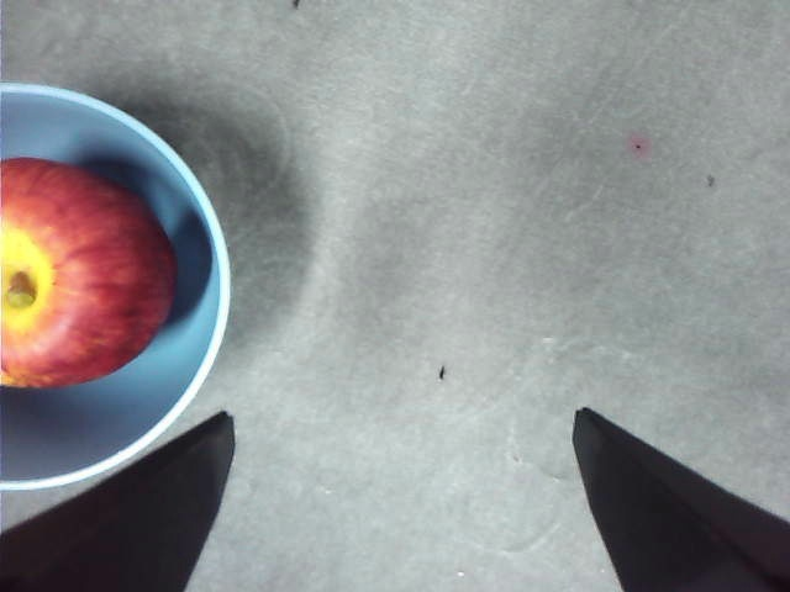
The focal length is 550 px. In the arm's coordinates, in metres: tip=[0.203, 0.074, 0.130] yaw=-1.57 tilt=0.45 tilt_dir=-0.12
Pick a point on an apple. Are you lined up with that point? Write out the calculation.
Apple: at (89, 258)
Spot straight below the gripper: (388, 385)
Gap right in the image ≈ -0.090 m
Gap up in the image ≈ 0.042 m
Image right, in the arm's axes = (cos(yaw), sin(yaw)) = (cos(-1.57), sin(-1.57)) = (0.001, -1.000)
Image up, in the arm's axes = (-sin(yaw), cos(yaw)) = (1.000, 0.001)
Move = gap right · image right + gap up · image up = -0.090 · (0.001, -1.000) + 0.042 · (1.000, 0.001) = (0.042, 0.090) m
New position = tip + move = (0.203, 0.074) + (0.042, 0.090) = (0.245, 0.164) m
Length of the move = √(0.042² + 0.090²) = 0.099 m
Lined up (within 0.02 m)? 0.099 ≥ 0.02, so no
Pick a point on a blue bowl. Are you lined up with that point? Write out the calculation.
Blue bowl: at (67, 434)
Spot straight below the gripper: (388, 385)
Gap right in the image ≈ -0.111 m
Gap up in the image ≈ -0.014 m
Image right, in the arm's axes = (cos(yaw), sin(yaw)) = (cos(-1.57), sin(-1.57)) = (0.001, -1.000)
Image up, in the arm's axes = (-sin(yaw), cos(yaw)) = (1.000, 0.001)
Move = gap right · image right + gap up · image up = -0.111 · (0.001, -1.000) + (-0.014) · (1.000, 0.001) = (-0.014, 0.111) m
New position = tip + move = (0.203, 0.074) + (-0.014, 0.111) = (0.189, 0.185) m
Length of the move = √((-0.014)² + 0.111²) = 0.112 m
Lined up (within 0.02 m)? 0.112 ≥ 0.02, so no
